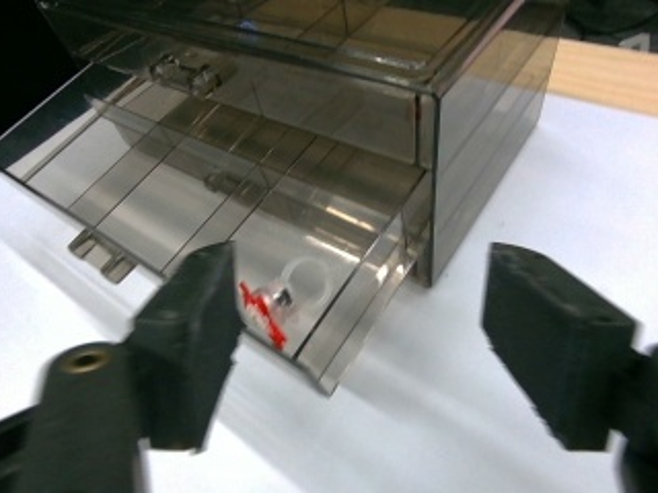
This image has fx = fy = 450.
**What depth does the camera see the point at (360, 175) at (cm)? Roughly is fine.**
25

**How far does the point at (239, 411) lie from the point of view of this shot (cm)? Roughly is fine.**
19

**Camera distance of the drawer at pixel (198, 220) (cm)? Roughly is fine.**
26

